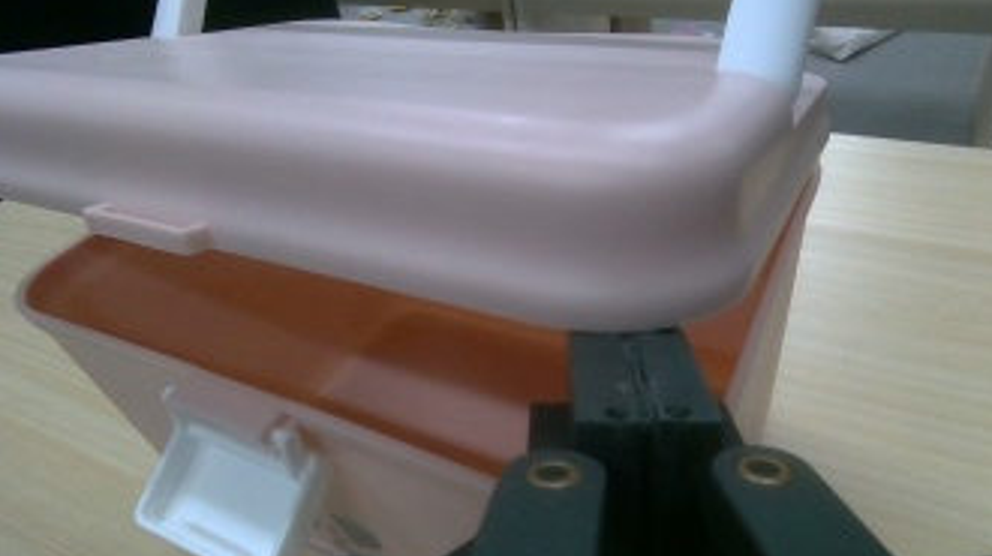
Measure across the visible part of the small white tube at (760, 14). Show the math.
Actual span: about 1.5 cm
Endpoints: (733, 8), (812, 26)
Span in pixels = sqrt((812 - 733)^2 + (26 - 8)^2) = 81 px
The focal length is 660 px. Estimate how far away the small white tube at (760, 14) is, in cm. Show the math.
Depth = focal length * actual span / span in pixels = 660 * 1.5 / 81 = 12.2 cm
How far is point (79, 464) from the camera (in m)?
0.311
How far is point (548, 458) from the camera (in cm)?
7.4
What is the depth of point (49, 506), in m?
0.294
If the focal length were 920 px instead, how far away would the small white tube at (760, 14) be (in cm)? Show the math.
Depth = focal length * actual span / span in pixels = 920 * 1.5 / 81 = 17.0 cm
